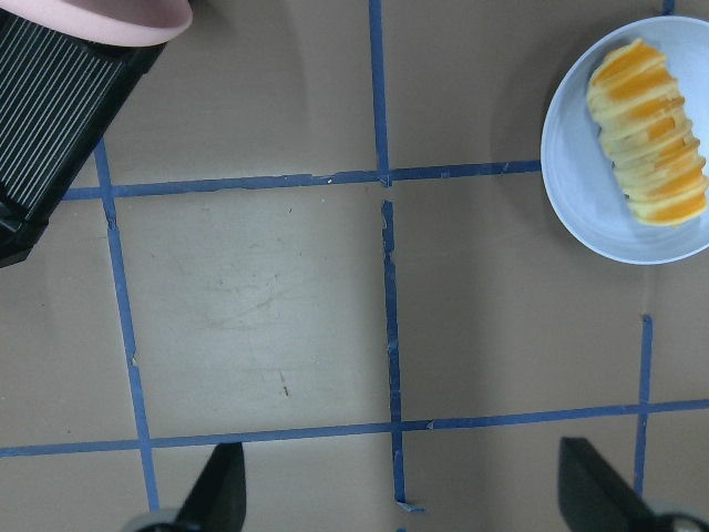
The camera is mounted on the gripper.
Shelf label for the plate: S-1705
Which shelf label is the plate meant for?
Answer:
S-1705
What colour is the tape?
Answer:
Blue
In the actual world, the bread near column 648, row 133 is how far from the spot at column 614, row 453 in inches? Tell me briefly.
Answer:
Just about 12.3in.
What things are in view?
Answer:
Bread, white plate, black ridged object, pink object, tape lines, gripper fingers
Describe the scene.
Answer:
A beige surface is marked into a grid with blue tape. A white plate holding a piece of bread sits at the upper right, and a black ridged object with a pink item by it is at the upper left. Two dark gripper fingers show at the bottom edge.
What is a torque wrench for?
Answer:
It tightens bolts or nuts to a set torque.
